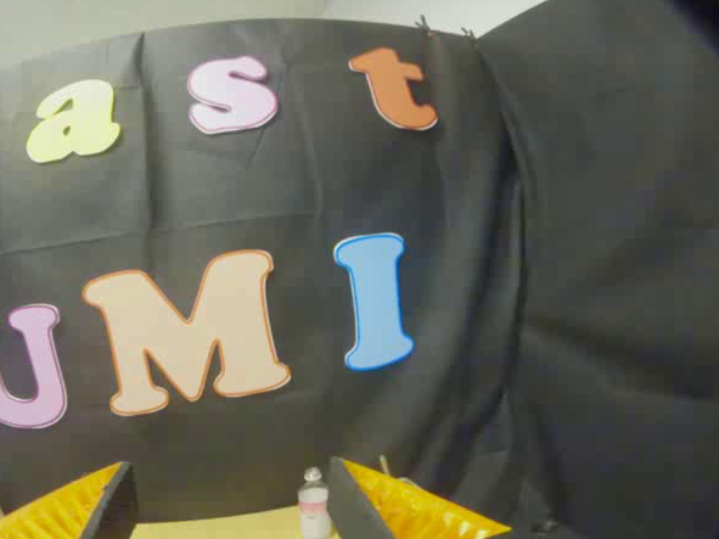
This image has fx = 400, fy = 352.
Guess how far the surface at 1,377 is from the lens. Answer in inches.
19.1 in
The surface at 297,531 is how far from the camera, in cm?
60.9 cm
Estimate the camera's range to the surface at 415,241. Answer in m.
0.856 m
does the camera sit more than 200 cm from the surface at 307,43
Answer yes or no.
No
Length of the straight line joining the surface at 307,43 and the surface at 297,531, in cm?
123.5 cm
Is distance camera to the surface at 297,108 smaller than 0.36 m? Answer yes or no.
No
